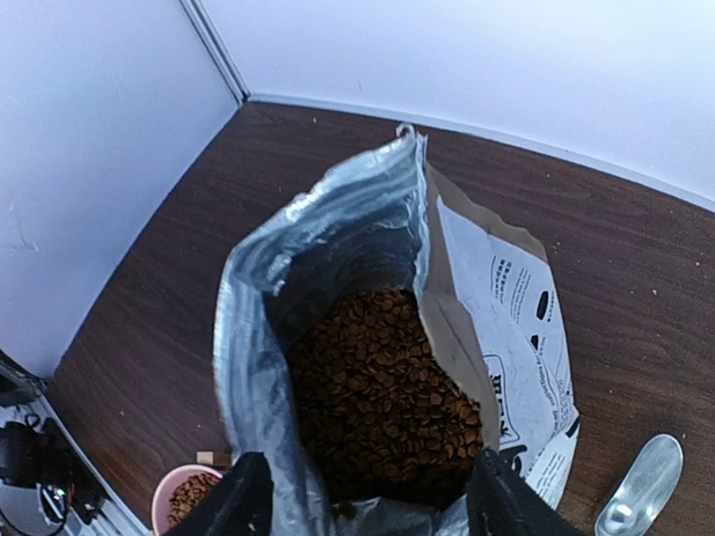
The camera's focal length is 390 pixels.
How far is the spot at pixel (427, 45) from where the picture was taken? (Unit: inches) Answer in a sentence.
The distance between the lens and the spot at pixel (427, 45) is 19.0 inches.

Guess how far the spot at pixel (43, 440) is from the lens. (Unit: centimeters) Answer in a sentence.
In camera coordinates, the spot at pixel (43, 440) has a depth of 45.1 centimeters.

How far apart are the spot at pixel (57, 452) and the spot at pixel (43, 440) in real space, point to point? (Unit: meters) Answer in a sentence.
The segment joining the spot at pixel (57, 452) and the spot at pixel (43, 440) has a length of 0.075 meters.

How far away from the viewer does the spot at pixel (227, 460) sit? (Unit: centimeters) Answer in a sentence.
Relative to the camera, the spot at pixel (227, 460) sits at a depth of 39.0 centimeters.

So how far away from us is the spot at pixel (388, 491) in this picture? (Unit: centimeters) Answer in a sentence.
The spot at pixel (388, 491) lies at roughly 20.2 centimeters from the camera.

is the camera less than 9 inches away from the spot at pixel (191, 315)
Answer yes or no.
No

